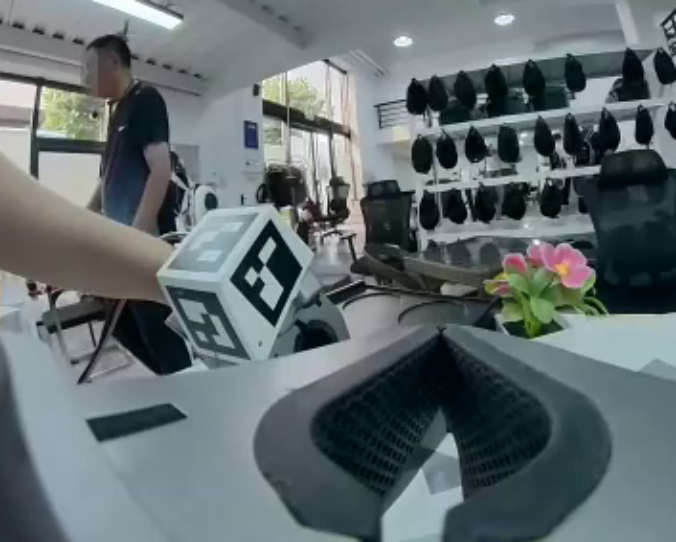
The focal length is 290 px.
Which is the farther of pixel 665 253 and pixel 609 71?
pixel 609 71

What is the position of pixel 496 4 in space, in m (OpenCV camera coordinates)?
(1.240, -2.305, 1.556)

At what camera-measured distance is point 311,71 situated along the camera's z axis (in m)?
4.91

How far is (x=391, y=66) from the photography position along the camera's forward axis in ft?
17.38

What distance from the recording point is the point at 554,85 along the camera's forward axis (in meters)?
1.33

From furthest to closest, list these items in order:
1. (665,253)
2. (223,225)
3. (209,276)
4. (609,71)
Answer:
(609,71) → (665,253) → (223,225) → (209,276)

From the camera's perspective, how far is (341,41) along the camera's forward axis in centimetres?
251.6

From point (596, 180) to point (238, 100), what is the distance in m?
5.13

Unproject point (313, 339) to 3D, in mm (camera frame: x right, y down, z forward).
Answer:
(-23, 62, 279)

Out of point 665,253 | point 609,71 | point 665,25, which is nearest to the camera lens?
point 665,253

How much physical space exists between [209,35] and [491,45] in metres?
5.22

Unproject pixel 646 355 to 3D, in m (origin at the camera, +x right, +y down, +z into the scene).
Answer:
(0.317, 0.123, 0.210)

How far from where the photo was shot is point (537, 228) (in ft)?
5.19

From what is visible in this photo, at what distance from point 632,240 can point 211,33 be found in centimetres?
408.2

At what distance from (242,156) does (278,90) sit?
1417 millimetres

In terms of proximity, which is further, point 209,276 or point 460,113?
point 460,113

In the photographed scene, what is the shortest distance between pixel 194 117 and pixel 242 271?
4.81 metres

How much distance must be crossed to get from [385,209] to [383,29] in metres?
1.85

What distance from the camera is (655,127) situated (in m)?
0.98

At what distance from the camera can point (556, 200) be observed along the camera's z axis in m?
1.39

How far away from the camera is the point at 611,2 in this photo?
3.374ft

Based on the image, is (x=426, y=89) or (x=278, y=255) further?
(x=426, y=89)

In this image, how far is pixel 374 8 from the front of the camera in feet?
7.09
